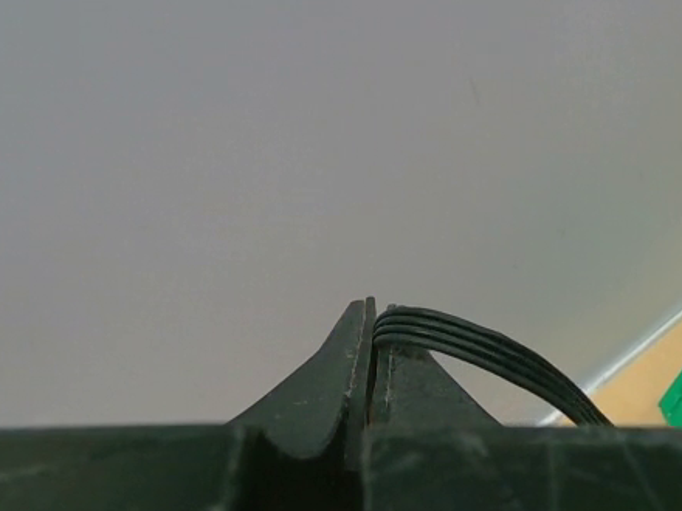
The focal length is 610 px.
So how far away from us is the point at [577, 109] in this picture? Roughly 43 cm.
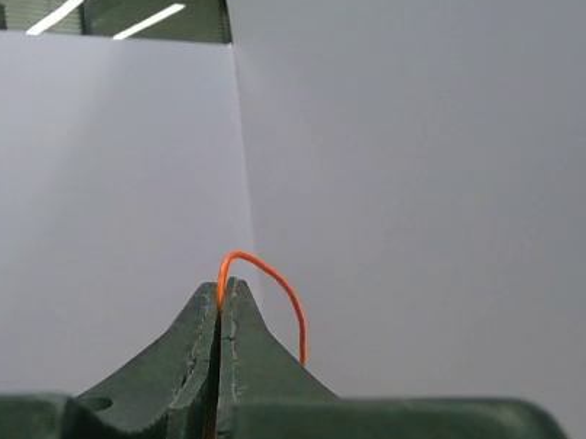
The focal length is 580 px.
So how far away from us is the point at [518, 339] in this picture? Roughly 60 cm.
